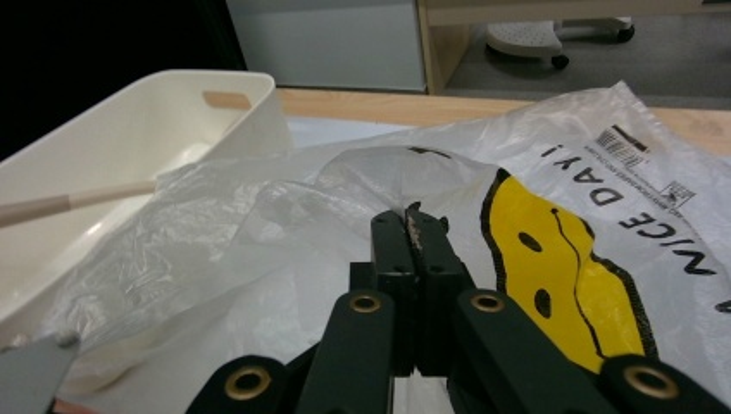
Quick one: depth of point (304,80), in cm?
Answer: 172.5
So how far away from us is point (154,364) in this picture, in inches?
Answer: 9.8
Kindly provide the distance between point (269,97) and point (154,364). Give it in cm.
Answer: 21.3
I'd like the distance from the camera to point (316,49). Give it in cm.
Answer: 158.1
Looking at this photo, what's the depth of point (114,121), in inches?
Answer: 15.2
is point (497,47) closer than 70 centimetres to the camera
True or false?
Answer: false
